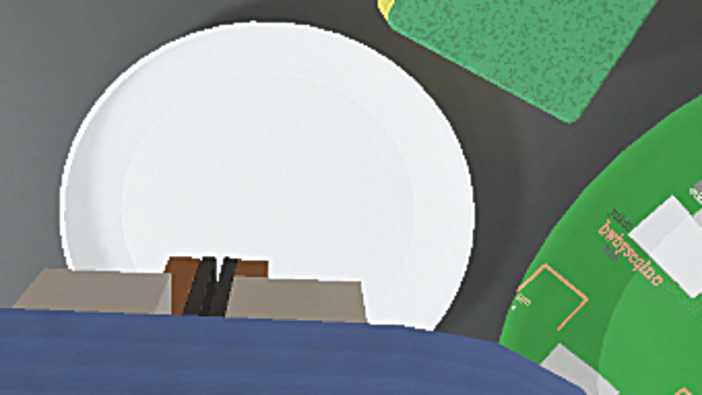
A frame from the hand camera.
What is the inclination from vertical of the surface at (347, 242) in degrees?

90

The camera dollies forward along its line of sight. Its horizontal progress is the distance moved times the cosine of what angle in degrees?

69

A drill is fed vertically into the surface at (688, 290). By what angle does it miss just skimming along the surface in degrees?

90

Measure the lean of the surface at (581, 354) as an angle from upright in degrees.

67

